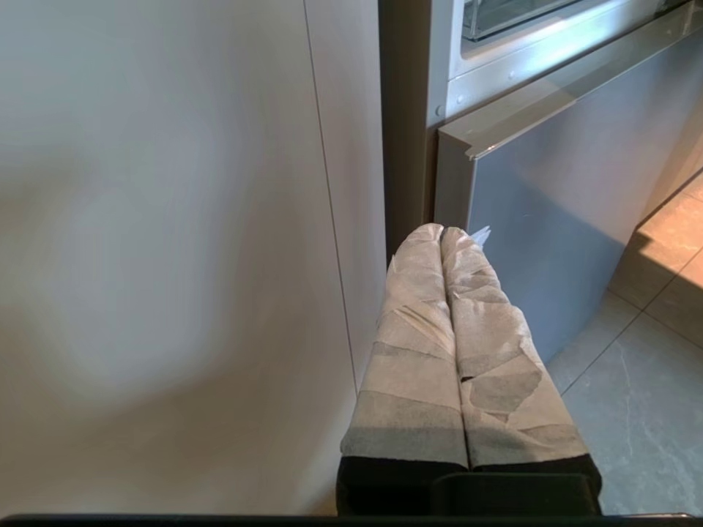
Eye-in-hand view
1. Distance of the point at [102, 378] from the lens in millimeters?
About 394 millimetres.
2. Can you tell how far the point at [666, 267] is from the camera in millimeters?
About 1314 millimetres.
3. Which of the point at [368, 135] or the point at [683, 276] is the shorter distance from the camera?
The point at [368, 135].
